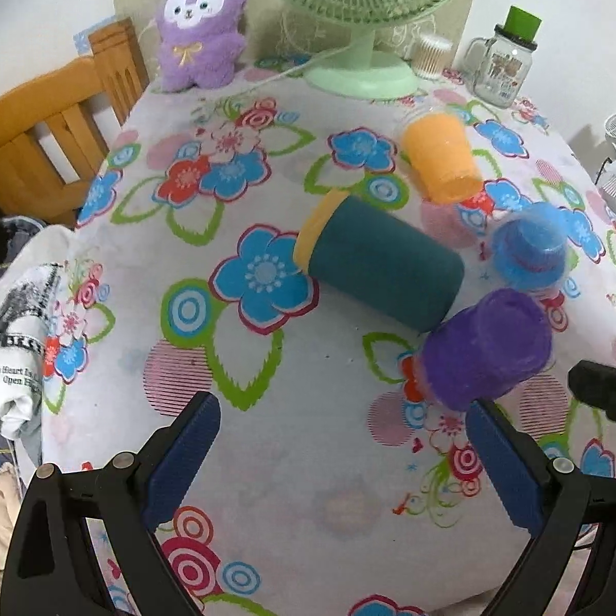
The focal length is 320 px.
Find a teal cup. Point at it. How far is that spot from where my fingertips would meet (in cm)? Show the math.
Where the fingertips would meet: at (339, 388), depth ~ 13.1 cm
Teal cup: at (379, 267), depth ~ 19.8 cm
Ahead = object depth - fingertip depth = 19.8 - 13.1 = 6.7 cm
Right of the fingertips ~ 2.5 cm
Down from the fingertips ~ -5.9 cm
Distance = sqrt(ahead**2 + right**2 + down**2) = sqrt(6.7**2 + 2.5**2 + (-5.9)**2) = 9.3 cm
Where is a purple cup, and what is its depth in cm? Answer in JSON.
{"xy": [483, 352], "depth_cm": 15.1}
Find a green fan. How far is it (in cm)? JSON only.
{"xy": [363, 71], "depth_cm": 36.1}
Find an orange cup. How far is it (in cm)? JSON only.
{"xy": [440, 157], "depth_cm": 25.1}
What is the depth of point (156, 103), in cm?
34.3
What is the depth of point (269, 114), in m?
0.332
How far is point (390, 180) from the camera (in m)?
0.296
